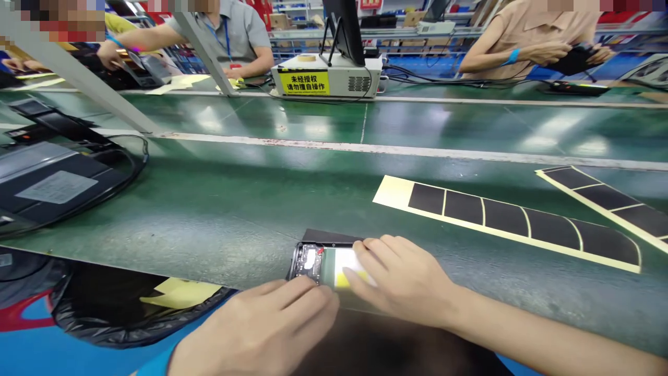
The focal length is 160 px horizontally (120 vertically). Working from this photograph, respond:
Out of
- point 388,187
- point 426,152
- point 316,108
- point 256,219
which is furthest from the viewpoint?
point 316,108

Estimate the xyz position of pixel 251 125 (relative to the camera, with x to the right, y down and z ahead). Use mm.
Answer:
(-580, -590, 1152)

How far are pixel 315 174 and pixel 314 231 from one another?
0.562 feet

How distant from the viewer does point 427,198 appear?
0.324m

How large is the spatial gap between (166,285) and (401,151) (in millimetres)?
981

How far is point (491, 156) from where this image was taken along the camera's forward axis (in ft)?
1.359

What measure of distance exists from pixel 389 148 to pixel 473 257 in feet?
1.140

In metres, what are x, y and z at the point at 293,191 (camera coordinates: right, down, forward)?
(-0.084, 0.008, 0.342)

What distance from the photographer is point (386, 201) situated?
12.58 inches

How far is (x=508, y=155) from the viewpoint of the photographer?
16.47 inches

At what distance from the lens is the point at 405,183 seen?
354mm

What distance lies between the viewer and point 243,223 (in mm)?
298

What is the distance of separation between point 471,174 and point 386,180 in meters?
0.199

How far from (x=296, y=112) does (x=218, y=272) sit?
904 millimetres

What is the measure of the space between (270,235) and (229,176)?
0.226 m

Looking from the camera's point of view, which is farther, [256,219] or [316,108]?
[316,108]

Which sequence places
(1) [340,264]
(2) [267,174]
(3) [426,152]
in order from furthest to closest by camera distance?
1. (3) [426,152]
2. (2) [267,174]
3. (1) [340,264]

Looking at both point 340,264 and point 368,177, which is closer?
point 340,264

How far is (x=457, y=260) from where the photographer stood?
246 mm

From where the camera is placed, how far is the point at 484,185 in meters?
0.347

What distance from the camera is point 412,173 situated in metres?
0.371

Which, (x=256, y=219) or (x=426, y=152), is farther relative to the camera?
(x=426, y=152)

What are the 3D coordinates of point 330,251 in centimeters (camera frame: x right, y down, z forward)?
(-0.3, 11.2, 21.7)
